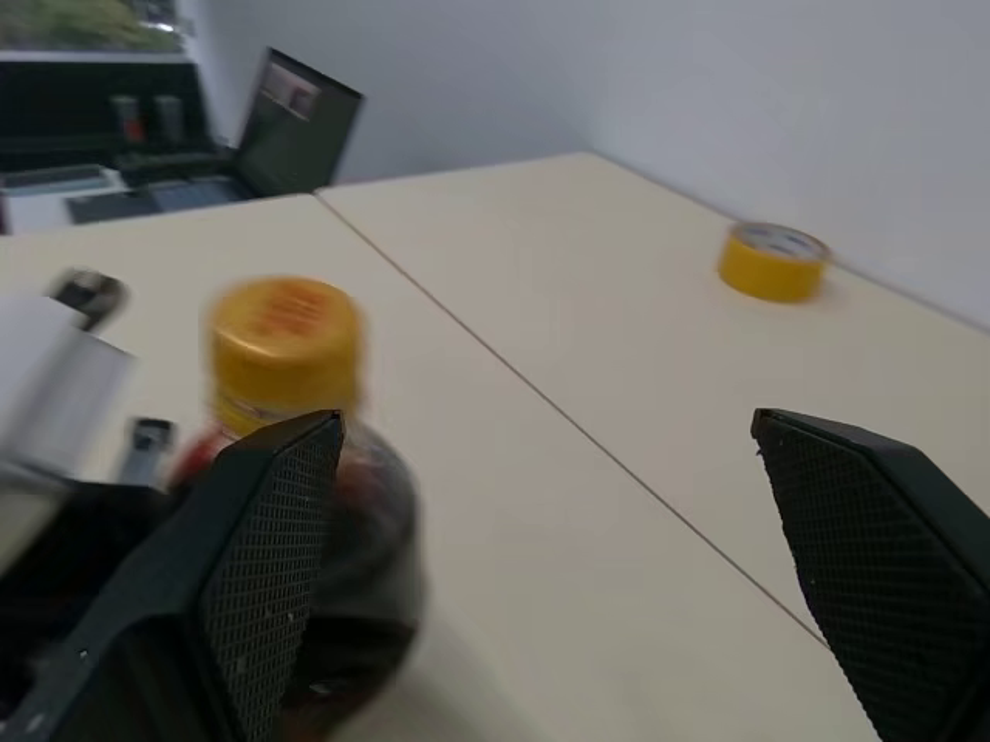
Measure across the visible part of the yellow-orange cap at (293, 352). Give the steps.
Actual size ≈ 3.1 cm
Edge pixels: (207, 359), (363, 347)
Size in pixels = sqrt((363 - 207)^2 + (359 - 347)^2) = 156 px
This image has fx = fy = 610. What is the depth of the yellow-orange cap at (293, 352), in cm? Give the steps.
Distance = focal length * actual size / size in pixels = 610 * 3.1 / 156 = 12.1 cm
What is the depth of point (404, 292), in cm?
49.0
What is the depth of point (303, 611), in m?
0.082
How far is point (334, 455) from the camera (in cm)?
9.7
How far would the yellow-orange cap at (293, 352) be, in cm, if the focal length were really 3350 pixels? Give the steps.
Distance = focal length * actual size / size in pixels = 3350 * 3.1 / 156 = 66.6 cm
